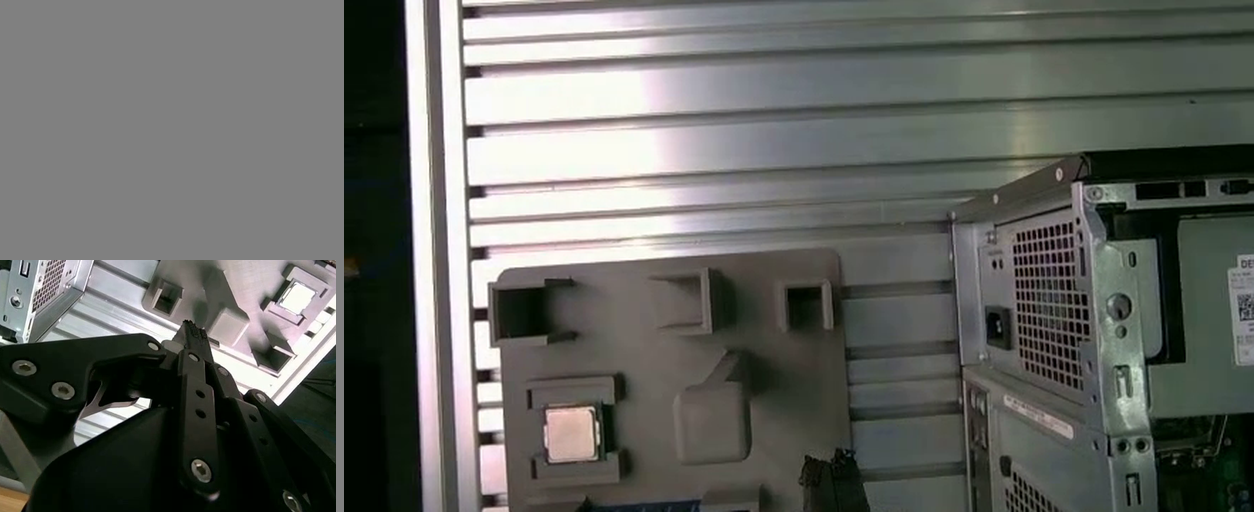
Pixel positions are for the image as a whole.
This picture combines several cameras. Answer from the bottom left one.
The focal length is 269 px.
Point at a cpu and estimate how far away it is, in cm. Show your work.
Pixel: (297, 297)
Edge pixels: (288, 310), (304, 285)
Size in the image = √((304 − 288)² + (310 − 285)²) = 30 px
Physical size ≈ 3.5 cm
Depth = focal length × physical size ÷ size in the image = 269 × 3.5 ÷ 30 = 31.4 cm
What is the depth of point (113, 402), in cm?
10.8
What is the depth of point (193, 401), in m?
0.09
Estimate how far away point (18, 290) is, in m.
0.18
